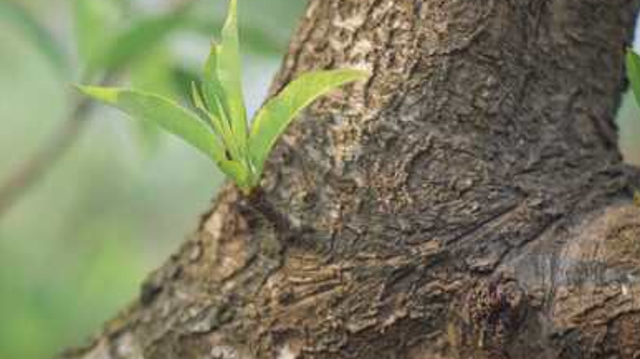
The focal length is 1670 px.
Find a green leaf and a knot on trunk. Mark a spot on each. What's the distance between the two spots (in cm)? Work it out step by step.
Green leaf: pixel (232, 71), depth ≈ 40.9 cm
Knot on trunk: pixel (495, 311), depth ≈ 41.7 cm
Offset across the image ≈ 8.9 cm
Depth offset = 41.7 − 40.9 = 0.8 cm
Straight-line distance = √(offset across the image² + depth offset²) = √(8.9² + 0.8²) = 8.9 cm
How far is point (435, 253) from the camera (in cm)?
42.9
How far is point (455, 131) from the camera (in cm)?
44.0
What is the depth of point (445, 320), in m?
0.427
